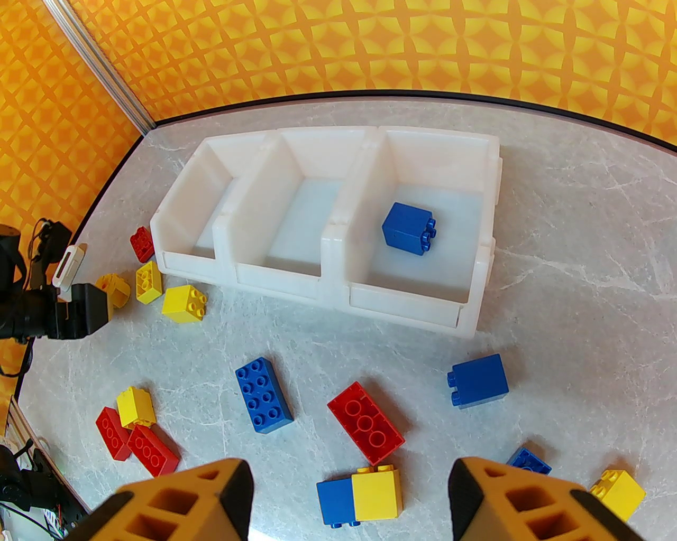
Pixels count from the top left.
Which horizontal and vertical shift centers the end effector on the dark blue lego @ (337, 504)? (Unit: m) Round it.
0.01 m to the left, 0.18 m down
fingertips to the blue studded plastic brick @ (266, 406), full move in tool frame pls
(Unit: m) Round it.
0.07 m to the left, 0.14 m down, 0.16 m forward
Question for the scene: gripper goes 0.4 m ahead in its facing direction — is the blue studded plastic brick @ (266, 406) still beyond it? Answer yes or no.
no
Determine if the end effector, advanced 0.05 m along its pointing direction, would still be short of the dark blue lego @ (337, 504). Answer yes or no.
yes
